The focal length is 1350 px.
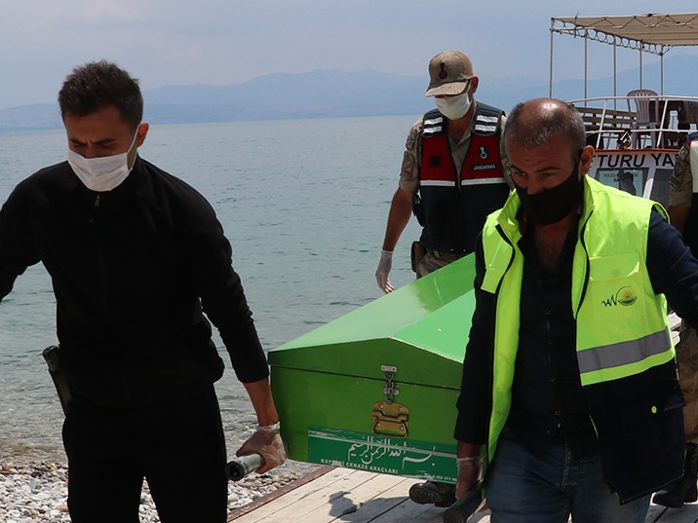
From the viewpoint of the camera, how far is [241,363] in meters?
3.70

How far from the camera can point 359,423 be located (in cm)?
446

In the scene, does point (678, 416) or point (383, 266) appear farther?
point (383, 266)

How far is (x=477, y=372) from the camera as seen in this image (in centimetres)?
348

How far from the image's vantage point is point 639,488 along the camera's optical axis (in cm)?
329

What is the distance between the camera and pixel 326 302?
25130 mm

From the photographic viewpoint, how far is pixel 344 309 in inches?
924

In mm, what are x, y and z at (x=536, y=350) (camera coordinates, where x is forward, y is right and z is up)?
(3388, 474, -224)

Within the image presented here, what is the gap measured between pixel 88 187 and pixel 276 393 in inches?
53.2

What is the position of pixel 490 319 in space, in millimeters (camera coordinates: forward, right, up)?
(3441, 364, -150)

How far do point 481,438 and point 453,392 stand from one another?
0.86 m

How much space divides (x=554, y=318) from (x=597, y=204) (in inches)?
12.0

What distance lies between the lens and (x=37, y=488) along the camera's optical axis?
10.0 meters

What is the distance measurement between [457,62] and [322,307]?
18411 mm

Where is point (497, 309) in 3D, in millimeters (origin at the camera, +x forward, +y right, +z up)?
(3420, 379, -122)

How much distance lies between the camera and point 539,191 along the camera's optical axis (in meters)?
3.30

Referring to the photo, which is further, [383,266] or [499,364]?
[383,266]

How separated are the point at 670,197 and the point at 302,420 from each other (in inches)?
83.2

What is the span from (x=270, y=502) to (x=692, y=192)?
2.51 metres

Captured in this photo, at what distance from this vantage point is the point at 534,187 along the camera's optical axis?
3.28 m
